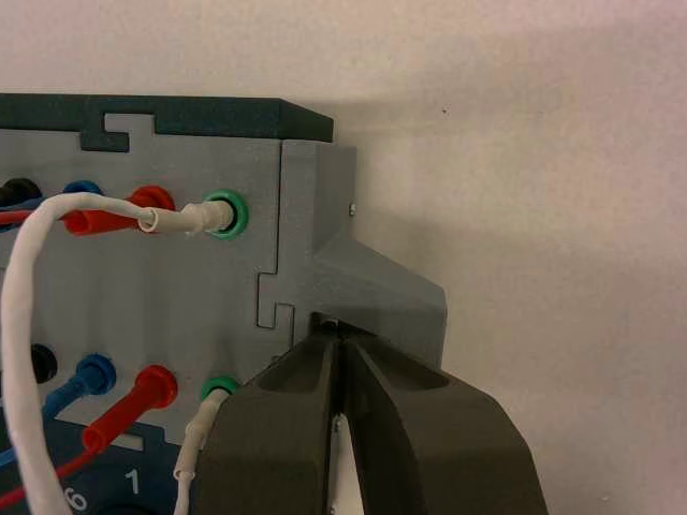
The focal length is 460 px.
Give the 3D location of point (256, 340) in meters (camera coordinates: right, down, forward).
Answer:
(-0.024, 0.022, 0.122)

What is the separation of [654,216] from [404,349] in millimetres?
74

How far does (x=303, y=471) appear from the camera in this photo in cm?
6.8

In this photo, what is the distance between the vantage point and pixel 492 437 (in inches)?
2.88

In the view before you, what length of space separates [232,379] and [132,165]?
0.212 ft

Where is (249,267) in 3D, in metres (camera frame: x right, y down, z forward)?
(-0.025, 0.003, 0.118)

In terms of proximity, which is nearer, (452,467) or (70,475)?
(452,467)

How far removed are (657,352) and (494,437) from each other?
0.085 metres

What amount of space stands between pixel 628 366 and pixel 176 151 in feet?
0.448

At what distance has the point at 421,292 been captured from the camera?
0.373 feet

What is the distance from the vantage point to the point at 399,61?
0.417 feet

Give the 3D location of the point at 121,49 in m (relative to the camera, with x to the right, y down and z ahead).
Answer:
(-0.071, -0.066, 0.140)

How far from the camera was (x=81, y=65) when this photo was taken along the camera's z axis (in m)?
0.143

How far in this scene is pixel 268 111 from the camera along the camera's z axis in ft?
0.353

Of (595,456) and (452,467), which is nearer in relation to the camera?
(452,467)

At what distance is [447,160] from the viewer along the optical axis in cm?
13.1

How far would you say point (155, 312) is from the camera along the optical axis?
0.417 ft

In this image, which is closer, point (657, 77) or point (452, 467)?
point (452, 467)

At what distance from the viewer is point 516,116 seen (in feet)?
0.410

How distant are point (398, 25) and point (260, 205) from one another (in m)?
0.063

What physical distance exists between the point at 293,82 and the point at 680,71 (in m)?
0.098
